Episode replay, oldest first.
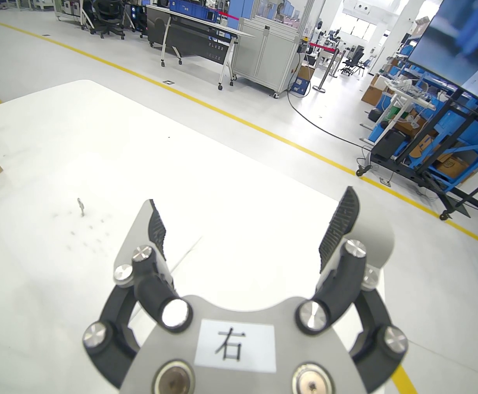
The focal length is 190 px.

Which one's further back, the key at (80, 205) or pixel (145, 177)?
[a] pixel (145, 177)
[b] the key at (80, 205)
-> a
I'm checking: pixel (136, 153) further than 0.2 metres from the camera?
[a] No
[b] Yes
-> b
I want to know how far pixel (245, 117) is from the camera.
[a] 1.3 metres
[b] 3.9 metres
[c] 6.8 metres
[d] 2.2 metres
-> d
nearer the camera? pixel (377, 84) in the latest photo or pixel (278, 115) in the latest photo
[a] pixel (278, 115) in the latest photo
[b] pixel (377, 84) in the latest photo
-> a
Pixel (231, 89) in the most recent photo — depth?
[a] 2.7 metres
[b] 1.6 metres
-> a
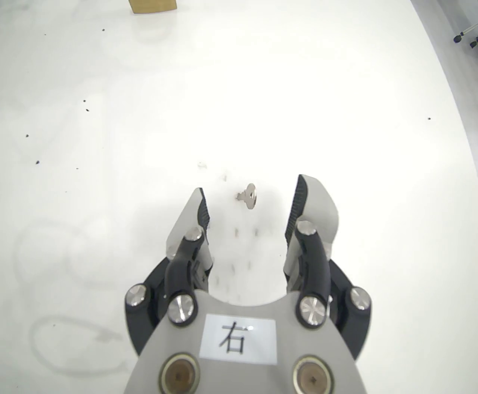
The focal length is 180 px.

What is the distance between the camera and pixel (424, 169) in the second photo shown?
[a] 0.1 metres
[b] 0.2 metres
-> b
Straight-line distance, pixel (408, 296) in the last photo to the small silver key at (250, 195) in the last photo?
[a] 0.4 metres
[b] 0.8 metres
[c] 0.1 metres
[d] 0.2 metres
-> d
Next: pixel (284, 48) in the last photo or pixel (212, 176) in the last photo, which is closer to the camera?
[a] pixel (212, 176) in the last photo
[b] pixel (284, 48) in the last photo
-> a
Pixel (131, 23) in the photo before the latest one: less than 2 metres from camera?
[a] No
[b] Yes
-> a
